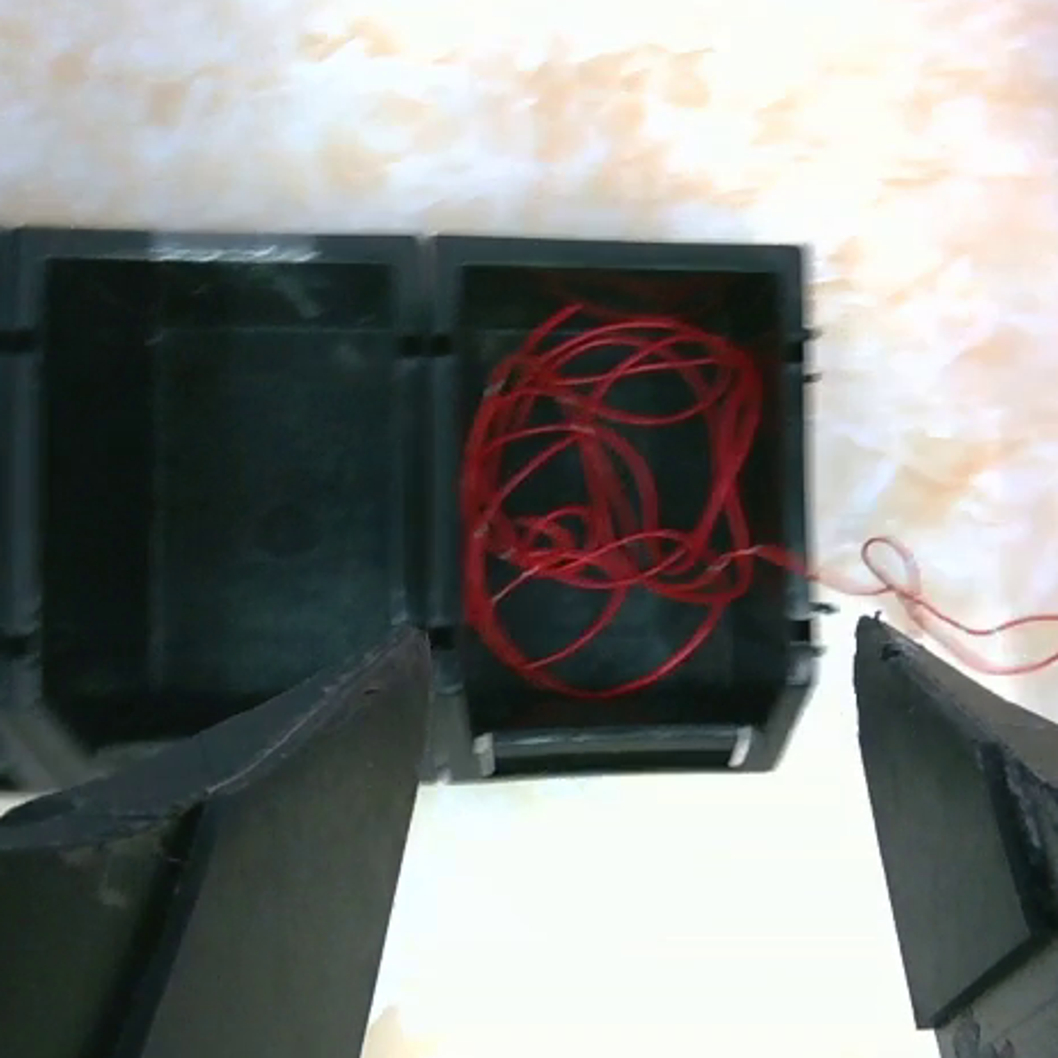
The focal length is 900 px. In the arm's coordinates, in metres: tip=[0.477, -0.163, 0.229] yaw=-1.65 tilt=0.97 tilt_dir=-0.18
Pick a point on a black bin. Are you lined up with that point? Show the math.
Black bin: pixel (220, 546)
Going straight down, the gripper lands at: (571, 625)
Gap right in the image: about -0.134 m
Gap up in the image: about 0.030 m
Image right, in the arm's axes = (cos(yaw), sin(yaw)) = (cos(-1.65), sin(-1.65)) = (-0.079, -0.997)
Image up, in the arm's axes = (-sin(yaw), cos(yaw)) = (0.997, -0.079)
Move = gap right * image right + gap up * image up = -0.134 * (-0.079, -0.997) + 0.030 * (0.997, -0.079) = (0.040, 0.131) m
New position = tip + move = (0.477, -0.163) + (0.040, 0.131) = (0.517, -0.032) m
Length of the move = sqrt(0.040^2 + 0.131^2) = 0.137 m
Lined up (within 0.02 m)? 0.137 >= 0.02, so no
